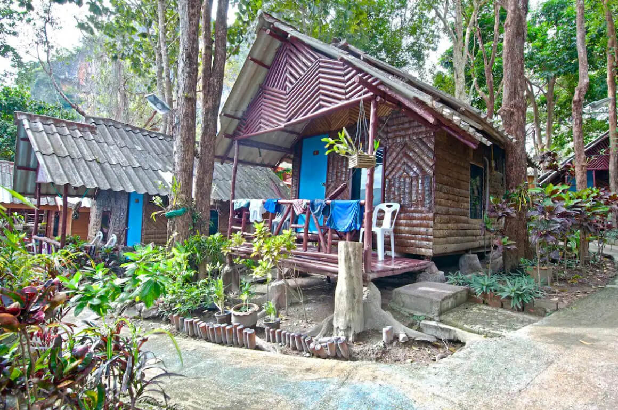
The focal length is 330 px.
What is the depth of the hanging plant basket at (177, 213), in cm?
623.4
